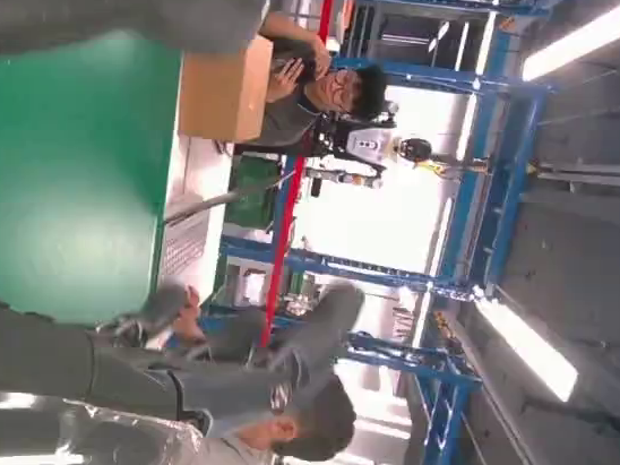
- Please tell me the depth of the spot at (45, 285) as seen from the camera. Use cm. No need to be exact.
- Maybe 57 centimeters.
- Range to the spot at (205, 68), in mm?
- Roughly 924 millimeters from the viewpoint.
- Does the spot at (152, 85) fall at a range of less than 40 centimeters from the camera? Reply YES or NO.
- NO.
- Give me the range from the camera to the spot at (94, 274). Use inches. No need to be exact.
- Roughly 28 inches from the viewpoint.
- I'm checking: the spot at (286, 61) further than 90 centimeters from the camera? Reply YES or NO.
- YES.
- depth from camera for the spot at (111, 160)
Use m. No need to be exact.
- 0.69 meters or so.
